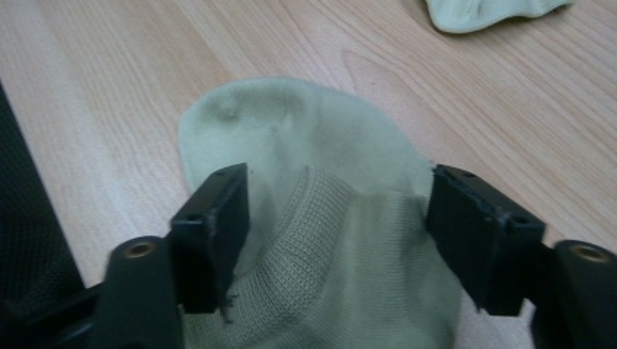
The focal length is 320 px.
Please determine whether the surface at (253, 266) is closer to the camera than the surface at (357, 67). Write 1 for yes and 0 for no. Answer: 1
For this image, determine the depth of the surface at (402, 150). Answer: 10.1 centimeters.
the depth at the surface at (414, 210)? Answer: 9.2 centimeters.
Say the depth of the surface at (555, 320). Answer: 5.4 centimeters.
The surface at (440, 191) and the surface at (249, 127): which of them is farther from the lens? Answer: The surface at (249, 127).
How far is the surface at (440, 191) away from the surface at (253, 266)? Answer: 5.4 centimeters.
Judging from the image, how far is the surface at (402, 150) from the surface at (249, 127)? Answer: 5.0 centimeters.
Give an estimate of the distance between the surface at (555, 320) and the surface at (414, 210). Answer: 4.3 centimeters.
